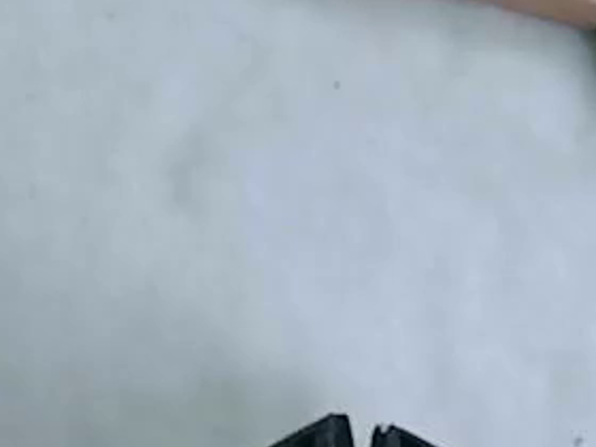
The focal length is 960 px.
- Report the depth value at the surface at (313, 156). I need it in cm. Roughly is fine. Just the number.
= 14
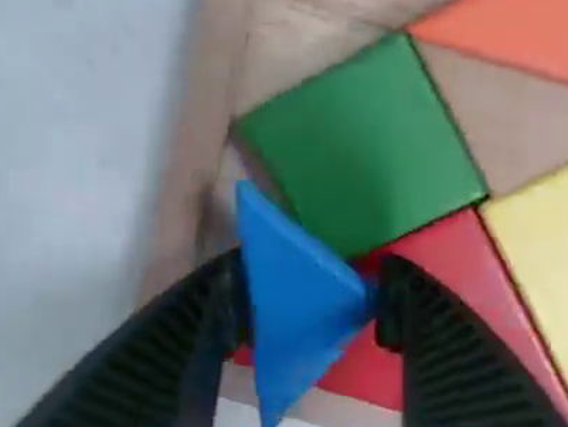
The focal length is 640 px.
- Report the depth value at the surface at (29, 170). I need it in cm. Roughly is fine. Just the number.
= 14
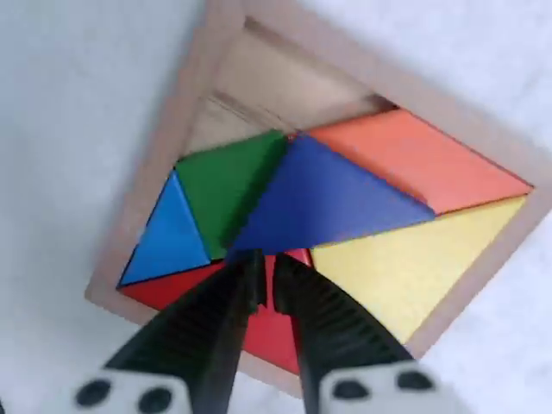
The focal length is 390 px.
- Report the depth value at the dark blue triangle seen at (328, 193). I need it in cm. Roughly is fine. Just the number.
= 11
